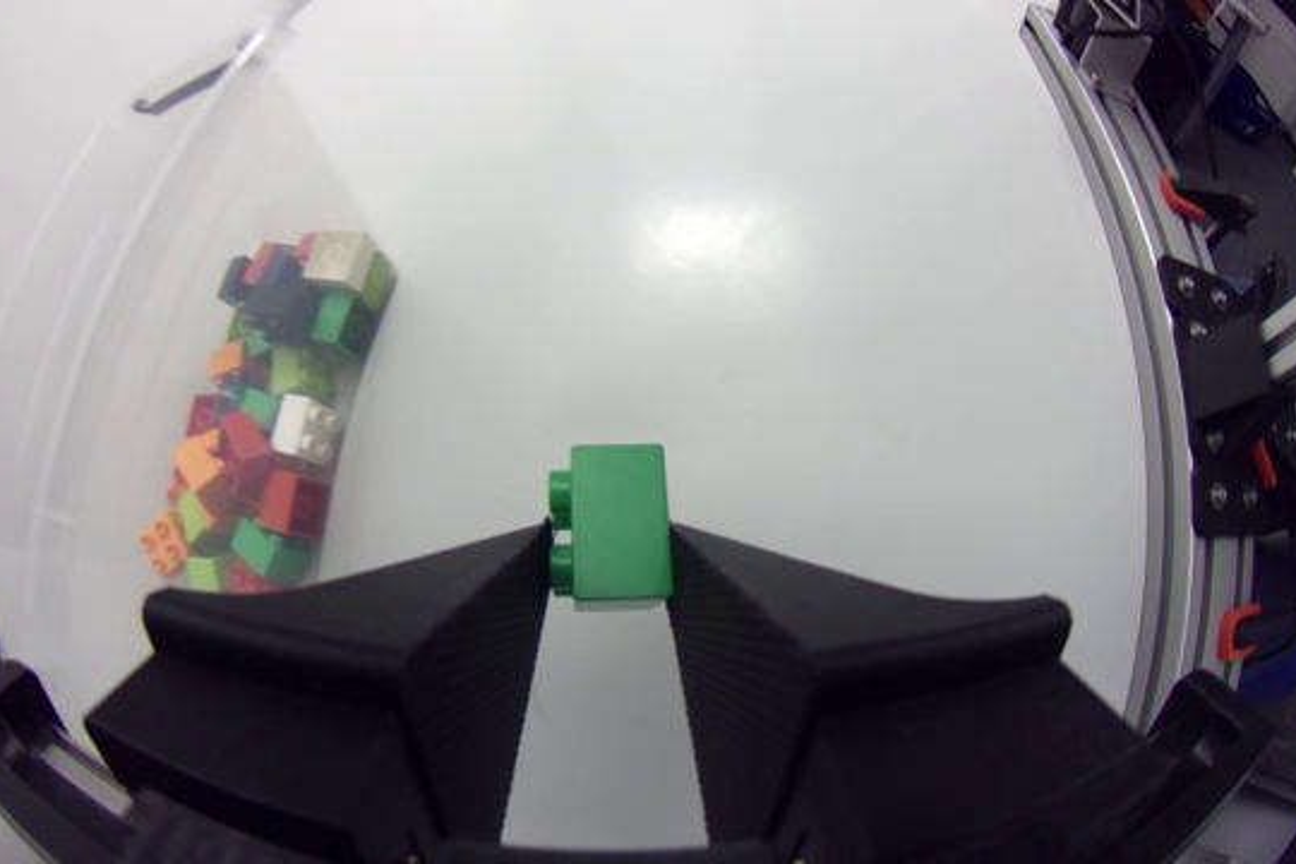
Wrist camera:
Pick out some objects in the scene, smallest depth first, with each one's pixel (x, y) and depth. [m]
lime green toy brick: [613, 502], 0.103 m
orange toy brick: [164, 548], 0.153 m
orange toy brick: [198, 462], 0.172 m
red toy brick: [205, 411], 0.174 m
lime green toy brick: [210, 574], 0.180 m
orange toy brick: [231, 363], 0.187 m
red toy brick: [241, 579], 0.200 m
orange toy brick: [246, 452], 0.202 m
lime green toy brick: [277, 558], 0.227 m
lime green toy brick: [294, 370], 0.231 m
orange toy brick: [291, 505], 0.237 m
white toy brick: [306, 428], 0.245 m
white toy brick: [337, 258], 0.250 m

